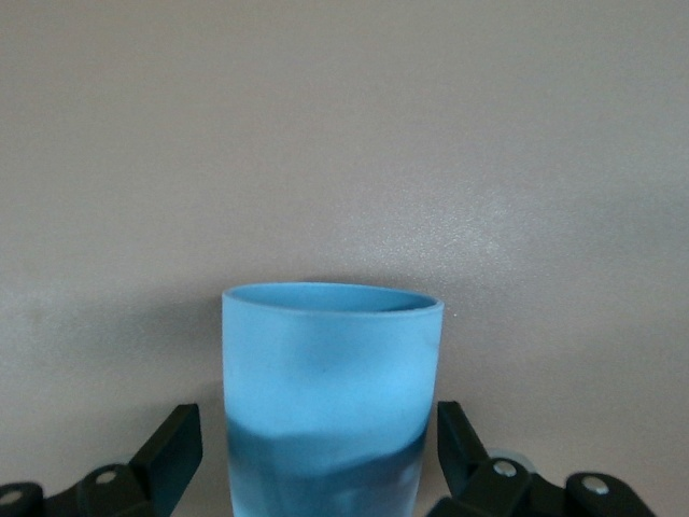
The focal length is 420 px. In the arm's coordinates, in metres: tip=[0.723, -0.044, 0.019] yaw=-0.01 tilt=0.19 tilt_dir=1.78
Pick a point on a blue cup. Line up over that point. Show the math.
Blue cup: at (331, 363)
Spot straight below the gripper: (319, 411)
Offset right in the image ≈ 0.008 m
Offset up in the image ≈ 0.027 m
Image right, in the arm's axes = (cos(yaw), sin(yaw)) = (cos(-0.01), sin(-0.01)) = (1.000, -0.010)
Image up, in the arm's axes = (-sin(yaw), cos(yaw)) = (0.010, 1.000)
Move = offset right × image right + offset up × image up = 0.008 × (1.000, -0.010) + 0.027 × (0.010, 1.000) = (0.008, 0.027) m
Target = tip + move = (0.723, -0.044) + (0.008, 0.027) = (0.731, -0.017) m
Distance to move = √(0.008² + 0.027²) = 0.028 m
Lined up before the move (within 0.02 m)? 0.028 ≥ 0.02, so no
